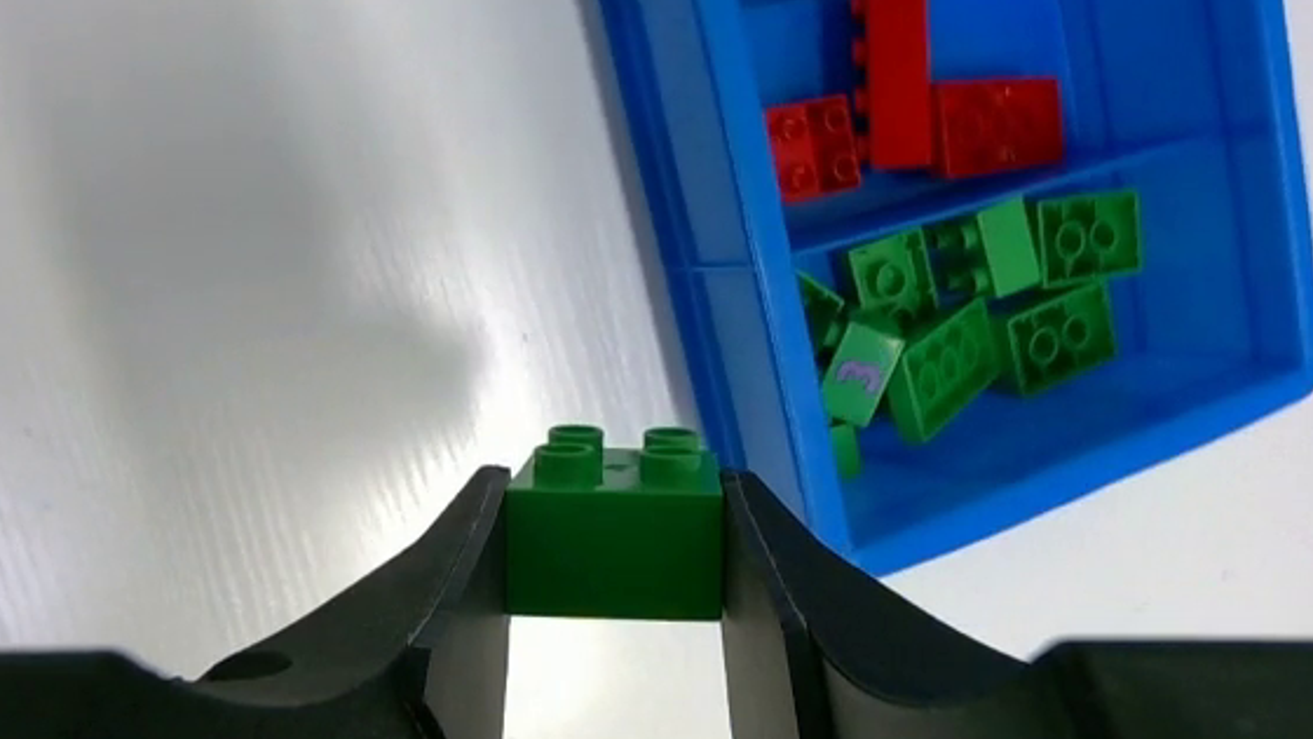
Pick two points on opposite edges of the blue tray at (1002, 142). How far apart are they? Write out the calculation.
Actual size ≈ 20.7 cm
Edges: (646, 185), (1293, 107)
Size in the image = sqrt((1293 - 646)^2 + (185 - 107)^2) = 652 px
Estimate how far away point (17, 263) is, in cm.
25.5
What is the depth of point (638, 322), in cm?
31.4
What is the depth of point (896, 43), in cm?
30.1
